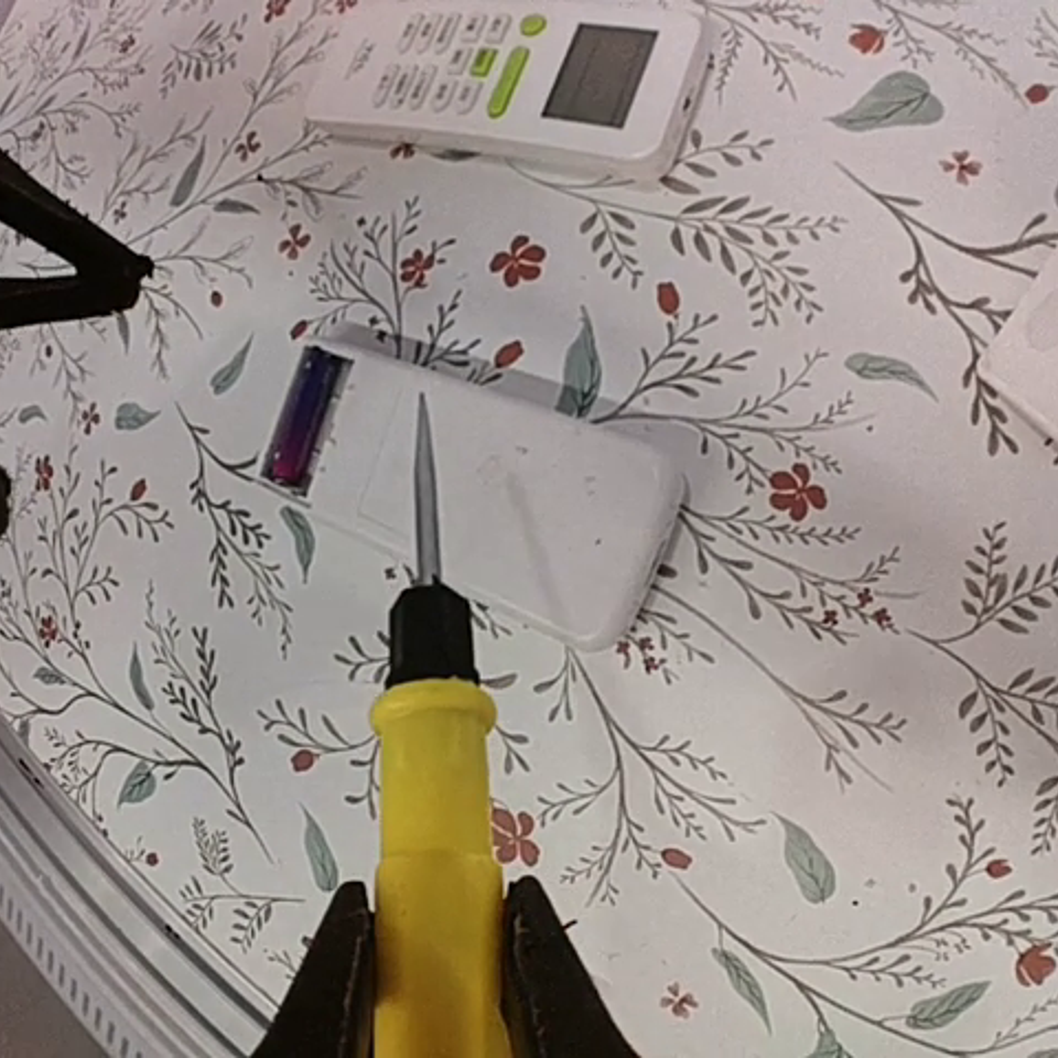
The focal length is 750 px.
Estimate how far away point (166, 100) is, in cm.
31.7
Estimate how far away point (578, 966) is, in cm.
6.9
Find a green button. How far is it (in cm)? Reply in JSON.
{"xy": [519, 56], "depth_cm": 19.9}
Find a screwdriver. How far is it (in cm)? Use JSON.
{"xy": [435, 715], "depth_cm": 10.0}
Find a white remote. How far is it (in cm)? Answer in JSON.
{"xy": [576, 87], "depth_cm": 19.1}
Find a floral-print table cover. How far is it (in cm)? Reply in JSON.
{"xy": [821, 814], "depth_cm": 16.1}
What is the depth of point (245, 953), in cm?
25.2
